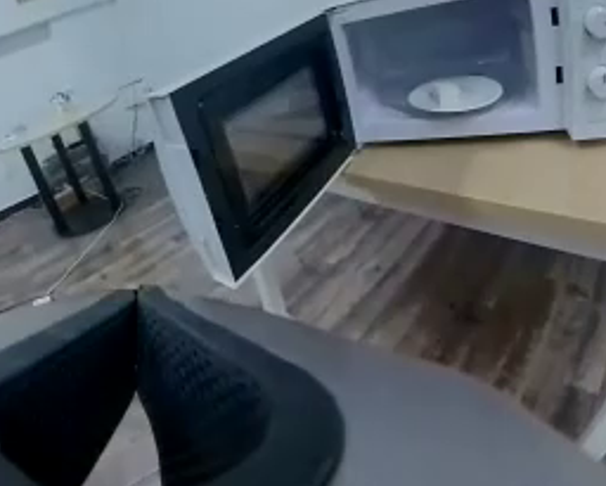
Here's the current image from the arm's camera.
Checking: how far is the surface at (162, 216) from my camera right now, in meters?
1.967m
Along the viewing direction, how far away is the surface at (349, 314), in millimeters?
1329mm
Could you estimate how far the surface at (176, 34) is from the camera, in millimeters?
2120mm
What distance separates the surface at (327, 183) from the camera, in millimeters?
561mm
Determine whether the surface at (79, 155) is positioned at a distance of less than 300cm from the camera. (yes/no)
yes
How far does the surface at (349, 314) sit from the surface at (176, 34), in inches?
82.2in
